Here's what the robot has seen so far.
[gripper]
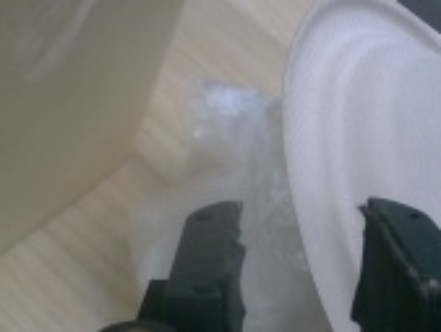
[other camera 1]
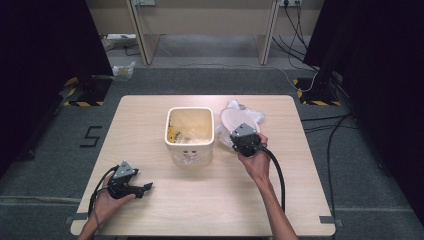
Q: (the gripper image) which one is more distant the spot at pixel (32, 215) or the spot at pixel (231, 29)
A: The spot at pixel (231, 29).
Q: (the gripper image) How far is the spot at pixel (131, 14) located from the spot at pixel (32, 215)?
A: 0.078 m.
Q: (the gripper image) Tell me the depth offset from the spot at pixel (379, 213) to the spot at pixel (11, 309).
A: 0.087 m.
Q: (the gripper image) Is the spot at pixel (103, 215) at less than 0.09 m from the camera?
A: Nope.
